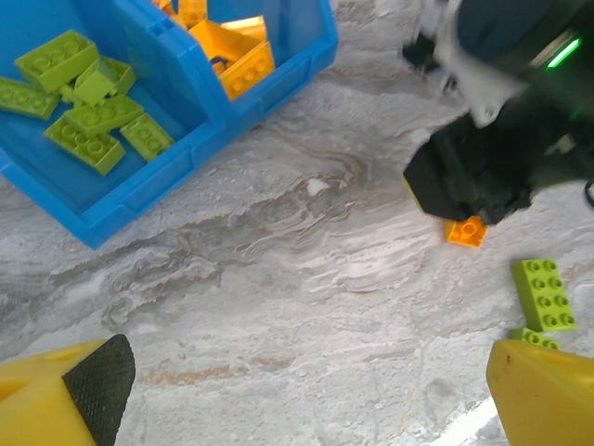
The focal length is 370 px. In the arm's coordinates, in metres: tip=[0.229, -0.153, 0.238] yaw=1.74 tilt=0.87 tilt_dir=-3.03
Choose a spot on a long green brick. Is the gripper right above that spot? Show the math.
Long green brick: pixel (60, 59)
Spot straight below the gripper: (287, 378)
Offset right in the picture ≈ -0.219 m
Offset up in the picture ≈ 0.271 m
Picture right, in the arm's axes = (cos(yaw), sin(yaw)) = (cos(1.74), sin(1.74)) = (-0.168, 0.986)
Picture up, in the arm's axes = (-sin(yaw), cos(yaw)) = (-0.986, -0.168)
Move = offset right × picture right + offset up × picture up = -0.219 × (-0.168, 0.986) + 0.271 × (-0.986, -0.168) = (-0.230, -0.261) m
Target = tip + move = (0.229, -0.153) + (-0.230, -0.261) = (-0.001, -0.414) m
Distance to move = √((-0.230)² + (-0.261)²) = 0.348 m
Lined up (within 0.02 m)? 0.348 ≥ 0.02, so no
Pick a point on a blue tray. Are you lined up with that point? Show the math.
Blue tray: pixel (178, 88)
Spot straight below the gripper: (287, 378)
Offset right in the picture ≈ -0.101 m
Offset up in the picture ≈ 0.229 m
Picture right, in the arm's axes = (cos(yaw), sin(yaw)) = (cos(1.74), sin(1.74)) = (-0.168, 0.986)
Picture up, in the arm's axes = (-sin(yaw), cos(yaw)) = (-0.986, -0.168)
Move = offset right × picture right + offset up × picture up = -0.101 × (-0.168, 0.986) + 0.229 × (-0.986, -0.168) = (-0.209, -0.138) m
Target = tip + move = (0.229, -0.153) + (-0.209, -0.138) = (0.020, -0.291) m
Distance to move = √((-0.209)² + (-0.138)²) = 0.250 m
Lined up (within 0.02 m)? 0.250 ≥ 0.02, so no
